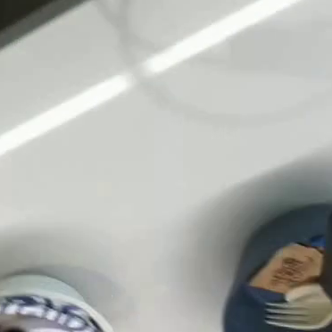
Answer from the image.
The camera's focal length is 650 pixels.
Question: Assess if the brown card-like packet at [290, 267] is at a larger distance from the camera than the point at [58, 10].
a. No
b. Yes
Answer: b

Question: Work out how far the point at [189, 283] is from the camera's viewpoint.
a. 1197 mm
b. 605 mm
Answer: b

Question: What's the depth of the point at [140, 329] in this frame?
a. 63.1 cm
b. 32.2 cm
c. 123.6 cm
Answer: a

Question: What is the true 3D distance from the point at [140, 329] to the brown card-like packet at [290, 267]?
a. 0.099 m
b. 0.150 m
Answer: b

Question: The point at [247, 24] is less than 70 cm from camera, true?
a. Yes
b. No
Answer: a

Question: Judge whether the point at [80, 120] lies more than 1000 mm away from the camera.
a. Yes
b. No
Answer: b

